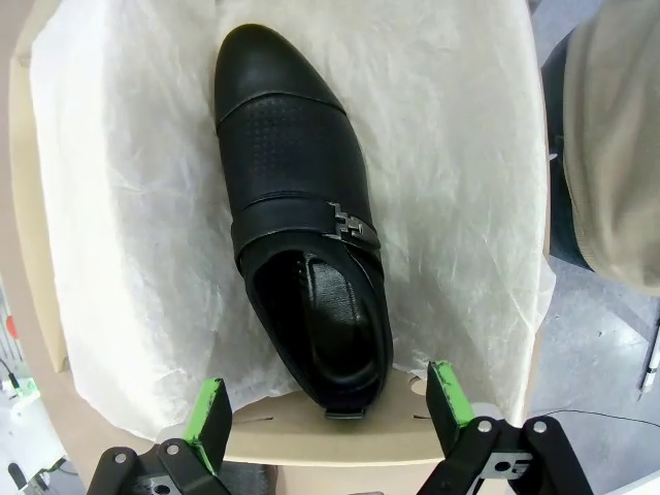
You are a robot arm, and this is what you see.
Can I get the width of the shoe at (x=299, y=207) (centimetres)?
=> 8.0cm
